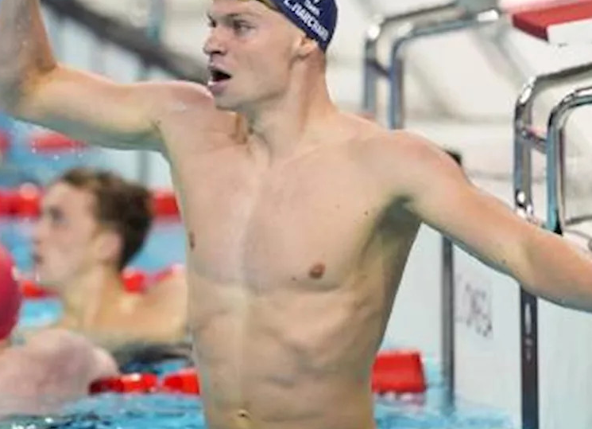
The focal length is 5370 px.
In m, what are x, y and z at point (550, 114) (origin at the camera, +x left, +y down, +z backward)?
(-0.53, -0.21, -11.14)

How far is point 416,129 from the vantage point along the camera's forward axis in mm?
15933

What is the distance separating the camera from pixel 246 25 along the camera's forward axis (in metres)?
9.61

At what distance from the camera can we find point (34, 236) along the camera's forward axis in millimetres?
13713

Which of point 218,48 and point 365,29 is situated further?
point 365,29

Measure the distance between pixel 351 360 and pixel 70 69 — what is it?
960 mm

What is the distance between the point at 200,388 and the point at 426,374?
3472 millimetres

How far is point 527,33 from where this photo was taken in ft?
38.6

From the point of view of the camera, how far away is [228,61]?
31.2 feet

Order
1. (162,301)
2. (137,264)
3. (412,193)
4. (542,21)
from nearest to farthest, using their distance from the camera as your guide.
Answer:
1. (412,193)
2. (542,21)
3. (162,301)
4. (137,264)

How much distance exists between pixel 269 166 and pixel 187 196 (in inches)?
8.0

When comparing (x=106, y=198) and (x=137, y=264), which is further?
(x=137, y=264)

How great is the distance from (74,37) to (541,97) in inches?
385

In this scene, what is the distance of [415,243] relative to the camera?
1399 cm

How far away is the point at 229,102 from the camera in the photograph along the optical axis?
955cm

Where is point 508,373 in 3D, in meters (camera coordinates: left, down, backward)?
(-0.49, 0.36, -12.26)

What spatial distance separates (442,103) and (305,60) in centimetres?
703

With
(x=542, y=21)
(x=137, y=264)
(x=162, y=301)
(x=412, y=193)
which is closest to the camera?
(x=412, y=193)

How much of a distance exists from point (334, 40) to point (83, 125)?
349 inches

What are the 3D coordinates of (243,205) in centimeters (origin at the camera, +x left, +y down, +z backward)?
(10, -2, -977)

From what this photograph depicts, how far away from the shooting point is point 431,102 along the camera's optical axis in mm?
16863

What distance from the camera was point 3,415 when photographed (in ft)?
39.8

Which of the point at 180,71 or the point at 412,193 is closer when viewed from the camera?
the point at 412,193
